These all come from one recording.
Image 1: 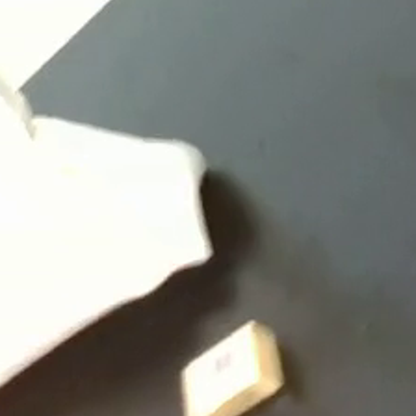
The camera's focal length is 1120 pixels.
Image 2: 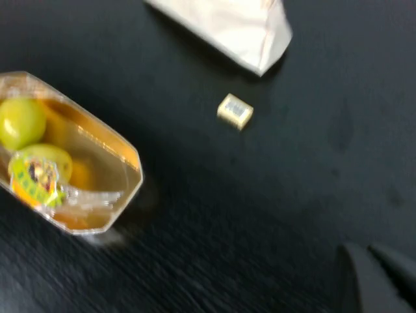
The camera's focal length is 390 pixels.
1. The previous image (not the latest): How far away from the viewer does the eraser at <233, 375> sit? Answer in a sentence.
Looking through the camera, the eraser at <233, 375> is about 402 millimeters away.
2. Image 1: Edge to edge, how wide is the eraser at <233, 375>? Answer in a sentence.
The eraser at <233, 375> measures 27 millimeters across.
